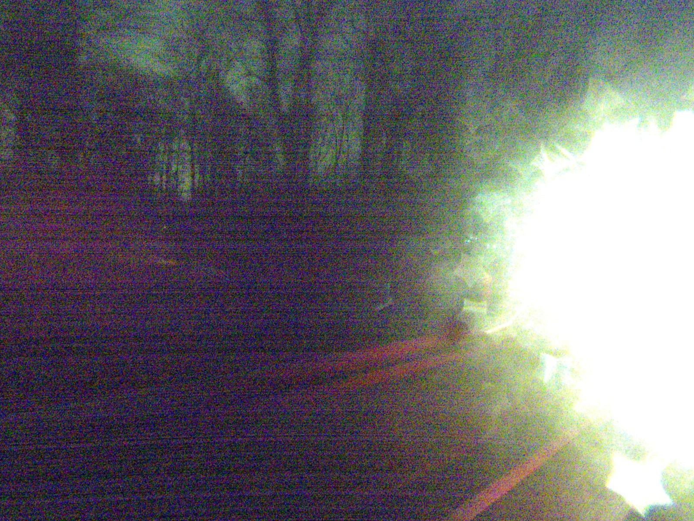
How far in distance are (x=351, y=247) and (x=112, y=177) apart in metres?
7.05

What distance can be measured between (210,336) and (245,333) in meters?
1.30

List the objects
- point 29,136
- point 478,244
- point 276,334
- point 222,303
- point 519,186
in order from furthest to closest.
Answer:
1. point 519,186
2. point 222,303
3. point 276,334
4. point 478,244
5. point 29,136

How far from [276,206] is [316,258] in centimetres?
1760

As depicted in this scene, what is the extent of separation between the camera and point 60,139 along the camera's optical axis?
8350 millimetres

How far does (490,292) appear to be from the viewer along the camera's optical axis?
12.0 metres

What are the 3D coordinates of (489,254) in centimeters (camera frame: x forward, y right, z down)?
(1225, 401, -17)

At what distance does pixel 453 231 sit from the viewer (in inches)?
429

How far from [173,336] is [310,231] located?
25.3 feet

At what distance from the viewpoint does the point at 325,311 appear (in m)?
8.99

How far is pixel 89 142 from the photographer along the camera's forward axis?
9485mm

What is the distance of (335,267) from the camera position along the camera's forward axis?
8.52 m

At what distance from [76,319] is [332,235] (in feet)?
16.9

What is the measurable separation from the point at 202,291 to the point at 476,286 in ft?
72.1

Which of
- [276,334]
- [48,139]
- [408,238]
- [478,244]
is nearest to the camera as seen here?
[48,139]

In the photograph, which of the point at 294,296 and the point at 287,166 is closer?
the point at 294,296

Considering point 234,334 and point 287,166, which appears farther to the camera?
point 287,166

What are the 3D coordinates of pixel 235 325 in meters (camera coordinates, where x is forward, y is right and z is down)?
(17.37, -4.53, 2.53)

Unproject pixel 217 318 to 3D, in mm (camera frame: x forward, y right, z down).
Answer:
(18430, -5600, 2396)

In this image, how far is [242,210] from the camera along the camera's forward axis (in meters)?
24.7

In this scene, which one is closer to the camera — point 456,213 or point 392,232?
point 392,232

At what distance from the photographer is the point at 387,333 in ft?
54.9

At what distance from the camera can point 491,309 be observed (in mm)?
12730
